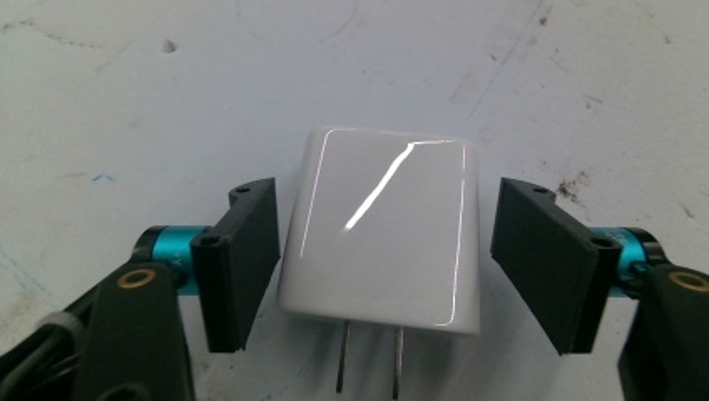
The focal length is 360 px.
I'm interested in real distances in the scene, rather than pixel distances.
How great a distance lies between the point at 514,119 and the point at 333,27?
0.264 feet

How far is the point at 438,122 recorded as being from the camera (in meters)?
0.131

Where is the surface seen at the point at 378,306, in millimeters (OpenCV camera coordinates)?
(5, 22, 75)

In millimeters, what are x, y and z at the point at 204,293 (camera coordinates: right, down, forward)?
(-28, 18, 69)

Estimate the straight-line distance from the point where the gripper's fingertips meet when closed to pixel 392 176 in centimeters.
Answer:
3.2

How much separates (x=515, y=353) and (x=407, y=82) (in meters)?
0.099

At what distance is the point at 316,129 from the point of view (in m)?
0.090

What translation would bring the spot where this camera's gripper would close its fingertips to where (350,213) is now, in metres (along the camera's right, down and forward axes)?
(-0.011, -0.005, -0.032)

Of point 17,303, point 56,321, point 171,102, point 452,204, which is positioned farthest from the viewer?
point 171,102

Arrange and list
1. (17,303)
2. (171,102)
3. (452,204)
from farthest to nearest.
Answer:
(171,102), (17,303), (452,204)

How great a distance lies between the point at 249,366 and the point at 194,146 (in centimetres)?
7.6

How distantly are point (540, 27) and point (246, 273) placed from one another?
151 mm

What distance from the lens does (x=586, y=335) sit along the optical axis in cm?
6.9

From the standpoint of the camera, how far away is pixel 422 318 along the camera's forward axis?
7.8cm

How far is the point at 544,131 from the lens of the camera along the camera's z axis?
130mm

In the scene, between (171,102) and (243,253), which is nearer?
(243,253)

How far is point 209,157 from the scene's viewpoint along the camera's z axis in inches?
4.96

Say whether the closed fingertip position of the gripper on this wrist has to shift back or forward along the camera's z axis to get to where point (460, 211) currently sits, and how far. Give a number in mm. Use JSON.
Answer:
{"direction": "back", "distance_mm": 32}

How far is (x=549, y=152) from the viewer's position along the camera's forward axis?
0.127m

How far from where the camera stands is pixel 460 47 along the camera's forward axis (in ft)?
0.474

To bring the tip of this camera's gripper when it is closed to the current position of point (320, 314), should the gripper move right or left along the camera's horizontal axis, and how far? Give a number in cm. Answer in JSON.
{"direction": "left", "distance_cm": 1.7}

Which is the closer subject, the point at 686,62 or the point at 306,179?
the point at 306,179

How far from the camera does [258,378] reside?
0.329 feet

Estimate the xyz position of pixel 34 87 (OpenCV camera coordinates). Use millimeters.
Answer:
(-122, -43, 138)

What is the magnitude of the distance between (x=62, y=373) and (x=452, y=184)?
0.079 m
